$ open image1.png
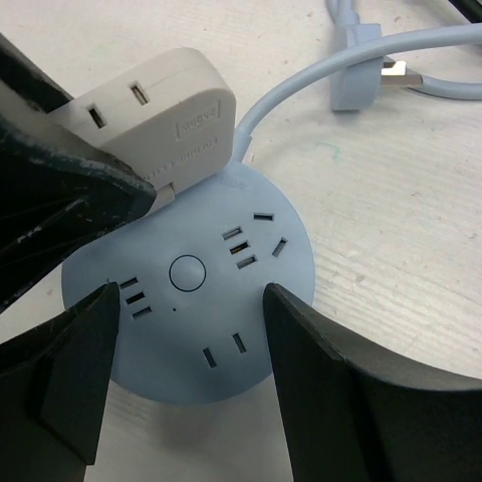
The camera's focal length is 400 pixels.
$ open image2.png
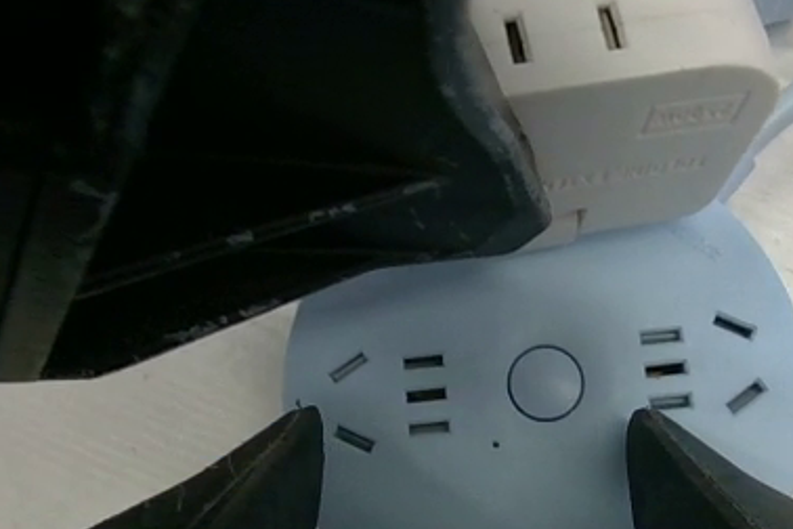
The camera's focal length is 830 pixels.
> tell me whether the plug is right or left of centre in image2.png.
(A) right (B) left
A
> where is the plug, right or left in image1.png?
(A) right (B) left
B
